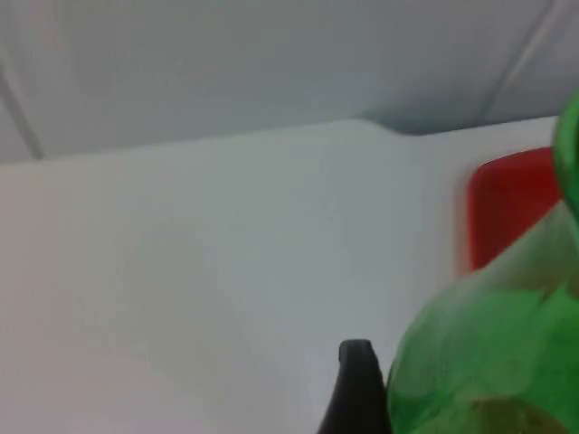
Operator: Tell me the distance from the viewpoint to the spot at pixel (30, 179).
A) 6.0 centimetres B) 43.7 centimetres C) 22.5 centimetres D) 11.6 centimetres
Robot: B
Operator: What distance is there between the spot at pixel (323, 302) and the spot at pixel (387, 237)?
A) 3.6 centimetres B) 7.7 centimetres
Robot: B
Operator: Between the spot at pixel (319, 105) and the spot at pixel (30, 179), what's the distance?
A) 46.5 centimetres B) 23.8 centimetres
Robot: B
